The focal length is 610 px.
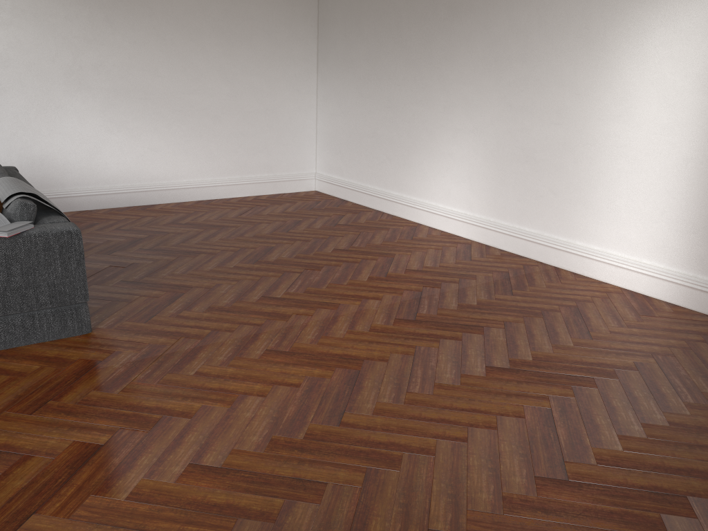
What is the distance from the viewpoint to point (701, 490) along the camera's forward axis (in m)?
2.43

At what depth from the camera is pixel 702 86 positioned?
4130 millimetres

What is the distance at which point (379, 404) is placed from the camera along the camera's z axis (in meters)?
2.98

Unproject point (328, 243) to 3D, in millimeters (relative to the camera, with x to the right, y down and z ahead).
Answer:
(-246, -340, 5809)

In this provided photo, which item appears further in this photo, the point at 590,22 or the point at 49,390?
the point at 590,22

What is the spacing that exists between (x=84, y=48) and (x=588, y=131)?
16.5 feet

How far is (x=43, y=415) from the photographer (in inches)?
110

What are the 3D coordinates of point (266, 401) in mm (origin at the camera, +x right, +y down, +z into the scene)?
(-424, 594, 2973)

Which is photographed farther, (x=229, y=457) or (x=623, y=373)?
(x=623, y=373)

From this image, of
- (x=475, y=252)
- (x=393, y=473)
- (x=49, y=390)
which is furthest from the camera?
(x=475, y=252)

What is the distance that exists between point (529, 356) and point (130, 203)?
5.18 m

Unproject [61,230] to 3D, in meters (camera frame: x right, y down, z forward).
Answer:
(-1.63, -0.27, 3.42)

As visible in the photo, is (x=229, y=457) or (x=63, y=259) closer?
(x=229, y=457)

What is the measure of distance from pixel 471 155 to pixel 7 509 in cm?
490

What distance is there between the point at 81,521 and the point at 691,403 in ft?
9.28

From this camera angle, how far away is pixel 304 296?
440 centimetres

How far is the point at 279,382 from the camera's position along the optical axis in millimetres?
3163

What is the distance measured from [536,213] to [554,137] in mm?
672

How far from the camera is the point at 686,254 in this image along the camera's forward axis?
14.4 feet

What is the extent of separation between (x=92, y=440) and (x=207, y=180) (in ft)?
17.4

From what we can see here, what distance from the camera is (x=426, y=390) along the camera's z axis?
10.3ft

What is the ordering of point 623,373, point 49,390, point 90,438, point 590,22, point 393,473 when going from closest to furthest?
point 393,473
point 90,438
point 49,390
point 623,373
point 590,22

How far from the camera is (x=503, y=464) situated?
2.55 metres
